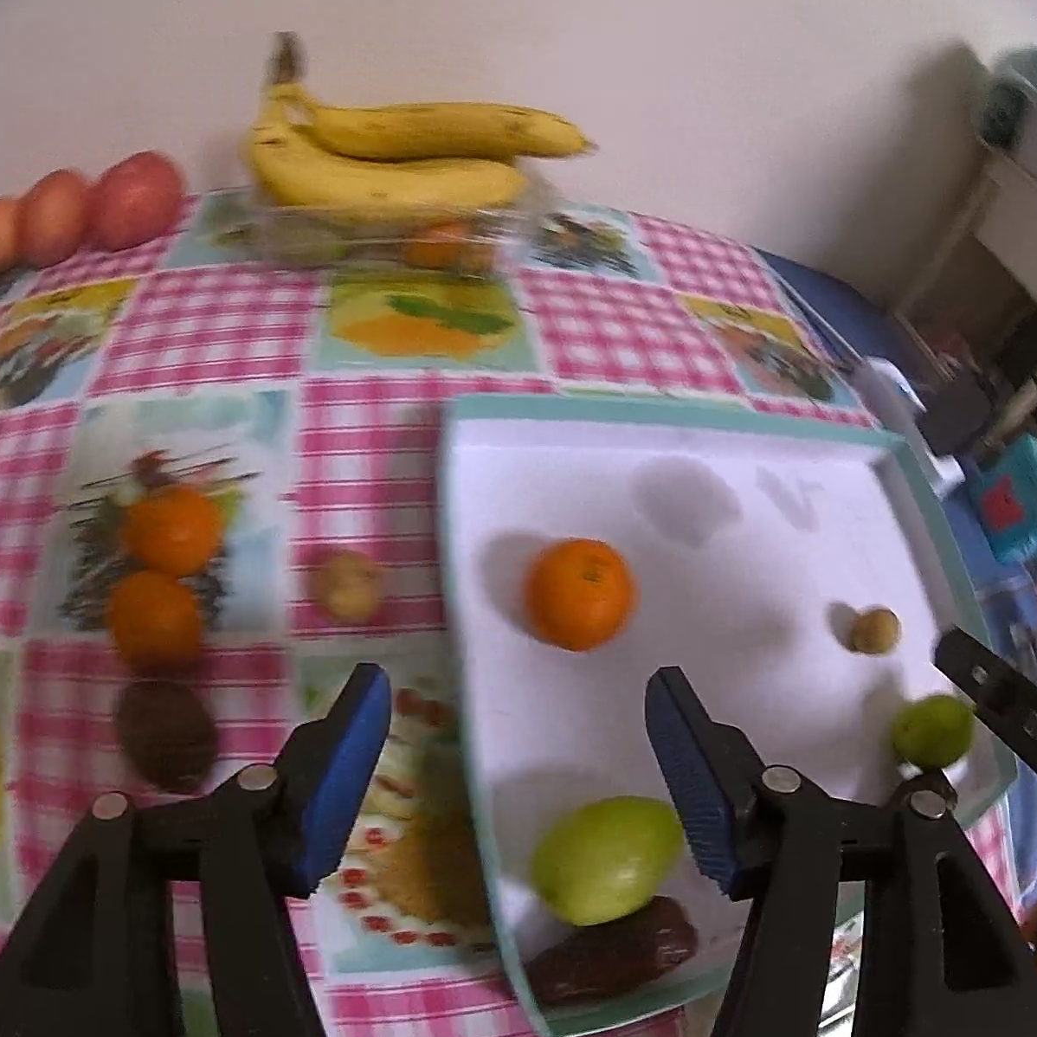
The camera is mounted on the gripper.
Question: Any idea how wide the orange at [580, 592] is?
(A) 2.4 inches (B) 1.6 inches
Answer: (B) 1.6 inches

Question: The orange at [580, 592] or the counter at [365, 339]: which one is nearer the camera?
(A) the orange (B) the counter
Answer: (A) the orange

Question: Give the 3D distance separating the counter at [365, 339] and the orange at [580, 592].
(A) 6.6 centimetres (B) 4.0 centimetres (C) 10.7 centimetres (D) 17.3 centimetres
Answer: (D) 17.3 centimetres

